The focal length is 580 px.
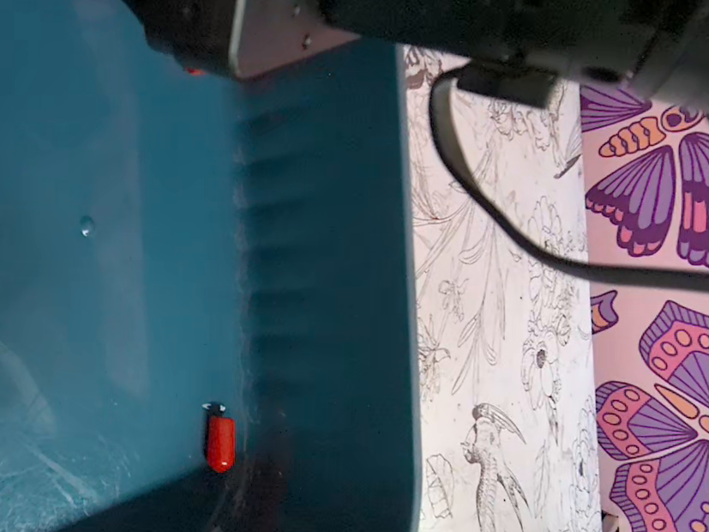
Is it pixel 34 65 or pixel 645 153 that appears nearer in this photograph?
pixel 34 65

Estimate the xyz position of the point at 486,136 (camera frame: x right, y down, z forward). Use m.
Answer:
(0.082, -0.085, 0.467)

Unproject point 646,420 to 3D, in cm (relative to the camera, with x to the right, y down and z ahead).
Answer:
(27.6, 15.0, 73.4)

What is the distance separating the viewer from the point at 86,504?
0.156 metres

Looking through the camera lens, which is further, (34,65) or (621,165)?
(621,165)

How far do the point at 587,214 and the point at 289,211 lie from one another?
1.921 ft

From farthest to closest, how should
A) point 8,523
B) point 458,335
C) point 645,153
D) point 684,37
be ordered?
point 645,153, point 458,335, point 8,523, point 684,37

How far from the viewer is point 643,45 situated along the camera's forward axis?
9.5 centimetres

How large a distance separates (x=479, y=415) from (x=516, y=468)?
0.082 metres

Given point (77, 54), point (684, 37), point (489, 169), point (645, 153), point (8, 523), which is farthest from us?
point (645, 153)

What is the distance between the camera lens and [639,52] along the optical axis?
3.76 inches

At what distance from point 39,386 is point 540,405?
1.538 feet

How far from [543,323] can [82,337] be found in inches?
18.22

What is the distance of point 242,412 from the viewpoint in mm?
219

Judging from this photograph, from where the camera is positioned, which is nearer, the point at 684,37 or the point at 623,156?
the point at 684,37

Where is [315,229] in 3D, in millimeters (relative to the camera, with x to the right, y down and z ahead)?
(-16, -12, 212)

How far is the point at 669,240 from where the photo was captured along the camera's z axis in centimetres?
71.3

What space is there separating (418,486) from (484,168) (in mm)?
299

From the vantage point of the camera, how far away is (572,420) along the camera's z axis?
0.628 meters

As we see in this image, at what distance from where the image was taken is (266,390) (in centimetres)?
22.1

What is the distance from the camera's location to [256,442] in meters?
0.220

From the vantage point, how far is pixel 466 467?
0.415 metres

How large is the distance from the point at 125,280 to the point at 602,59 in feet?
0.429
